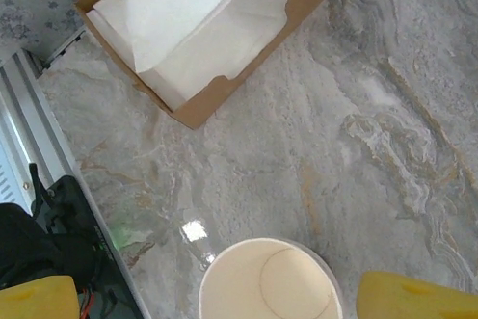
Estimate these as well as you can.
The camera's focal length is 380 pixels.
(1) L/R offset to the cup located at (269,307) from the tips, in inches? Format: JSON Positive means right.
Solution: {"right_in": 1.9}
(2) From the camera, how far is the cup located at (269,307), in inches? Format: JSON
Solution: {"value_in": 12.8}
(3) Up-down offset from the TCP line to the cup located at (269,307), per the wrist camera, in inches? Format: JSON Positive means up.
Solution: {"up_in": -7.5}
